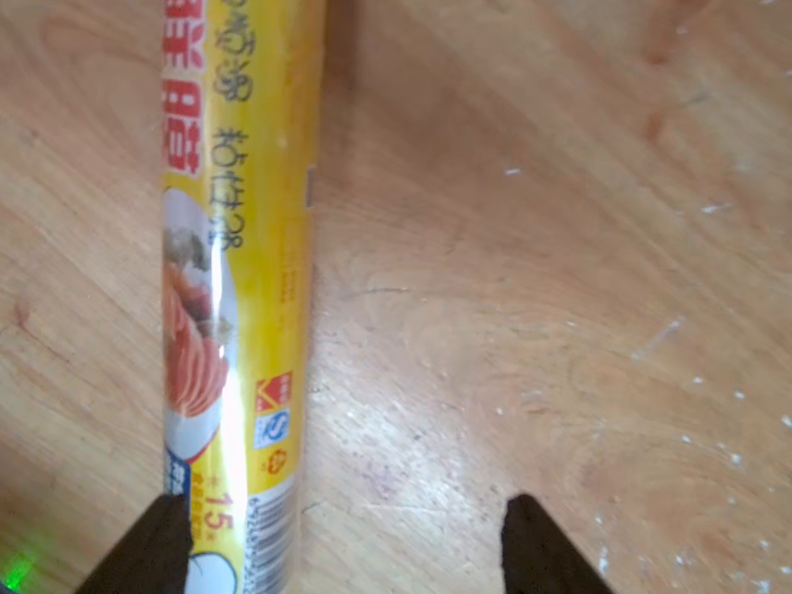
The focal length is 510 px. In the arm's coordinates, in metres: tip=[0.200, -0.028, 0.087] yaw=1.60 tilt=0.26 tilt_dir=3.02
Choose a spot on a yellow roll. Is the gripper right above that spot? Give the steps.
Yellow roll: pixel (241, 181)
Where the gripper would land: (328, 340)
Error right in the image ≈ -0.021 m
Error up in the image ≈ 0.054 m
Image right, in the arm's axes = (cos(yaw), sin(yaw)) = (cos(1.60), sin(1.60)) = (-0.029, 1.000)
Image up, in the arm's axes = (-sin(yaw), cos(yaw)) = (-1.000, -0.029)
Move = error right × image right + error up × image up = -0.021 × (-0.029, 1.000) + 0.054 × (-1.000, -0.029) = (-0.053, -0.023) m
Target = tip + move = (0.200, -0.028) + (-0.053, -0.023) = (0.147, -0.051) m
Length of the move = √((-0.053)² + (-0.023)²) = 0.058 m
Lined up (within 0.02 m)? 0.058 ≥ 0.02, so no
